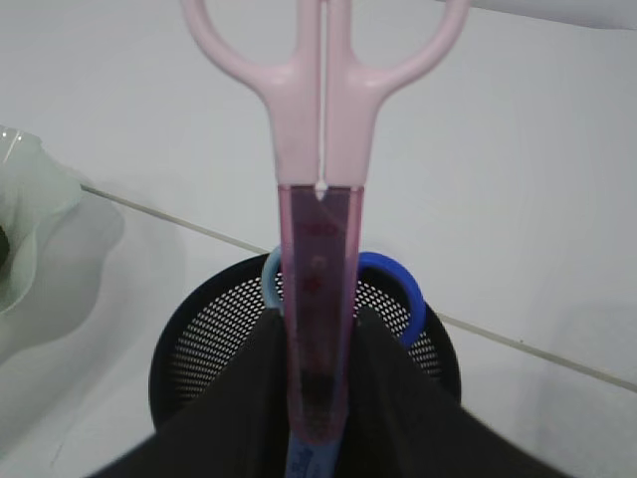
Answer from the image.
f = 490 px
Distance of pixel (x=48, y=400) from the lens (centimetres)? ~23.1cm
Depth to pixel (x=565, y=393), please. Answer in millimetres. ~246mm
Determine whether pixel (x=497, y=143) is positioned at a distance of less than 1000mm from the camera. yes
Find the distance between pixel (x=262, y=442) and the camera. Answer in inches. ~2.9in
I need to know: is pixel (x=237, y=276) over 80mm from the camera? yes
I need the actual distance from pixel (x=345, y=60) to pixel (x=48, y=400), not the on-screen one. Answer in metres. ~0.222m
